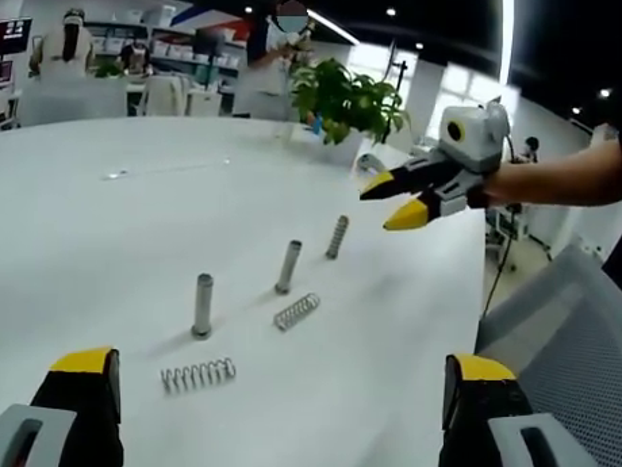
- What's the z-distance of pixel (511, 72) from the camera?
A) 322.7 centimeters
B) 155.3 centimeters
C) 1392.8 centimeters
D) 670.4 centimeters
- A)
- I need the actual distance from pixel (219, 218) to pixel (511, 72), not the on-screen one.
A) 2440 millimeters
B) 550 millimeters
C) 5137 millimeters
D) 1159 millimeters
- C)
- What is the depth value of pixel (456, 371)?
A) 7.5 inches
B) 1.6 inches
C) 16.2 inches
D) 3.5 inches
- D)
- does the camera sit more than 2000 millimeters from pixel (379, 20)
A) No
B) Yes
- B)
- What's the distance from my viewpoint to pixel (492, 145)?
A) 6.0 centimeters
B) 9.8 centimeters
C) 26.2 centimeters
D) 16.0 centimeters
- C)
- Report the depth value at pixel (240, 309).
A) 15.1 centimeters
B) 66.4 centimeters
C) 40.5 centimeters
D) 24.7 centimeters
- D)
